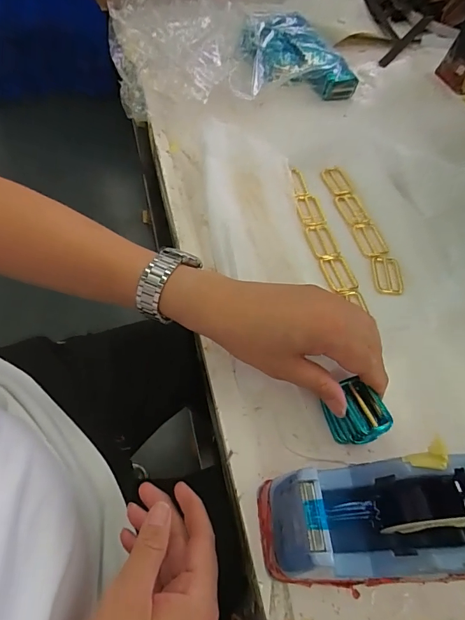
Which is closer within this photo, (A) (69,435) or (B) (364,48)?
(A) (69,435)

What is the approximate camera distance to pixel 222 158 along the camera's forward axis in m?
0.512

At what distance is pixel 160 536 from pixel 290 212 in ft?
1.288

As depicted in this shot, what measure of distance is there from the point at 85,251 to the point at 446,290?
14.74 inches

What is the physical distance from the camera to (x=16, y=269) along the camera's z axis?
356 mm

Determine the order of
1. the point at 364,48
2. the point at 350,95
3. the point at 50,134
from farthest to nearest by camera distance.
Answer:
the point at 50,134, the point at 364,48, the point at 350,95

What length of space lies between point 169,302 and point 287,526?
18.7 centimetres

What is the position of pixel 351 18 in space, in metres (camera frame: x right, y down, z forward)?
(0.221, -0.550, 0.824)

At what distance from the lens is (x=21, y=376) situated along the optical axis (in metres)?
0.440

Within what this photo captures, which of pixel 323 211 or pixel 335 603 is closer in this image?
pixel 335 603

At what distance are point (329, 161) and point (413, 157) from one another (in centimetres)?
10.1

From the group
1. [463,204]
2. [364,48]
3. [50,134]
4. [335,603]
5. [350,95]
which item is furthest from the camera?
[50,134]

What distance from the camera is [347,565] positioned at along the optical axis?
26.1cm

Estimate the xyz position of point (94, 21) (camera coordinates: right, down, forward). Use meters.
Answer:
(-0.577, -1.185, 1.698)

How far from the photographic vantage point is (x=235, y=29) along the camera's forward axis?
2.022 ft

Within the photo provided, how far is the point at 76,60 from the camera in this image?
179.8 centimetres

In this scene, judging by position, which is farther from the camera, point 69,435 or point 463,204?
point 463,204

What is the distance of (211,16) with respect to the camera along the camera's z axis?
604 millimetres

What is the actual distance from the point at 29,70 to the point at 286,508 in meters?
2.201

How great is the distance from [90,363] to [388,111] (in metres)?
0.599

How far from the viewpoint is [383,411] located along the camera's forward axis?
337 millimetres

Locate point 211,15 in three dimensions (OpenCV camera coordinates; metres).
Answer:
(-0.034, -0.419, 0.604)

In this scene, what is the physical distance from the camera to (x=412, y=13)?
0.785 metres
